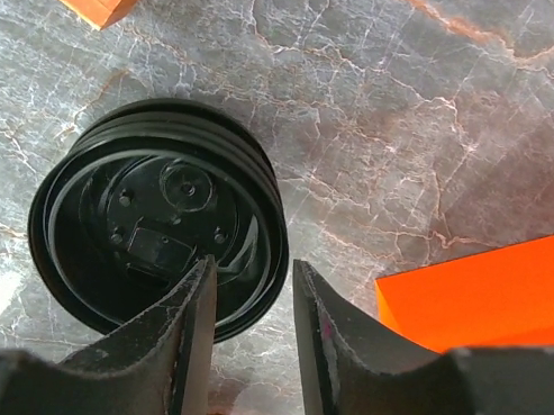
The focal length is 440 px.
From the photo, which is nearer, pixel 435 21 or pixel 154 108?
pixel 154 108

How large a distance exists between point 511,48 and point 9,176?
0.23m

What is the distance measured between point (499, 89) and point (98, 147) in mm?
172

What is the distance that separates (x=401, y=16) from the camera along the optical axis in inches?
7.04

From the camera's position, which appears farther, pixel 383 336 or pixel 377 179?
pixel 377 179

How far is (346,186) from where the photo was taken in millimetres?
212

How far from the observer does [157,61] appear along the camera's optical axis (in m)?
0.17

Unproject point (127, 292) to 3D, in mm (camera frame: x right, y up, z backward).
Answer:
(-59, -34, -170)

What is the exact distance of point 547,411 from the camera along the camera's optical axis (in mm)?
32

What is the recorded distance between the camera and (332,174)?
208 mm

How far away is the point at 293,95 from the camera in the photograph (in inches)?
7.39

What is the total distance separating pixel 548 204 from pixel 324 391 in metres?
0.20

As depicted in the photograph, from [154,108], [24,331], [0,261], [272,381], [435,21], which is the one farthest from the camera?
[272,381]

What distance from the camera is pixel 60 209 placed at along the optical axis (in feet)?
0.48

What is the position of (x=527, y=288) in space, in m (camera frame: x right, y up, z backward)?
(0.121, -0.039, -0.215)

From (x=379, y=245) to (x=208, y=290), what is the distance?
0.429 ft

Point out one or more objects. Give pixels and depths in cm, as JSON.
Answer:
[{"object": "orange paper bag", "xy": [509, 288], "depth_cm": 21.7}]

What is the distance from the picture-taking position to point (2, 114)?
17.5cm
